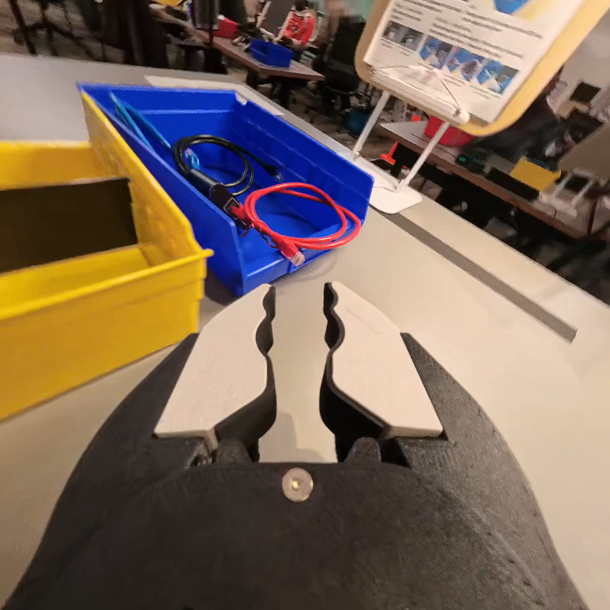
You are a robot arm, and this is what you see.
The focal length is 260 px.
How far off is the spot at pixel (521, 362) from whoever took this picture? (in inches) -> 12.9
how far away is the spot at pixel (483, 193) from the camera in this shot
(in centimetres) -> 144.4
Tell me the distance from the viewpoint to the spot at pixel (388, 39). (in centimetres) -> 47.9
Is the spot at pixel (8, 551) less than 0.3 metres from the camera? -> Yes
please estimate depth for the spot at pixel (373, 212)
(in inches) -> 19.1
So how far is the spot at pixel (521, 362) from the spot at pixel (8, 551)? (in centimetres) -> 47.2
